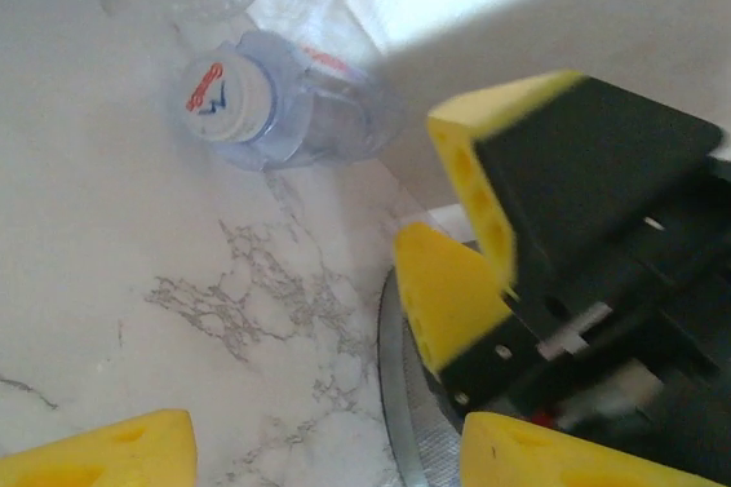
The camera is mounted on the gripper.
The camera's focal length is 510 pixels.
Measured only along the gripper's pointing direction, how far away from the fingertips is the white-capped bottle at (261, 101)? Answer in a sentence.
Moving straight along its axis, the tool tip reaches the level of the white-capped bottle at (261, 101) after 4.7 inches.
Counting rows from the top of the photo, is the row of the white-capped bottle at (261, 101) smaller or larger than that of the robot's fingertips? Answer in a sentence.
The row number is smaller for the white-capped bottle at (261, 101).
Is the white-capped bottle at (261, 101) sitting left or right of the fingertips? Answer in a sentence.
To grasp the white-capped bottle at (261, 101), the jaws have to slide left.
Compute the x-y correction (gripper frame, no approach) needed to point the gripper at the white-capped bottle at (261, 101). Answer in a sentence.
The in-plane displacement from the gripper axis to the white-capped bottle at (261, 101) amounts to 1.0 inches left and 1.5 inches up.
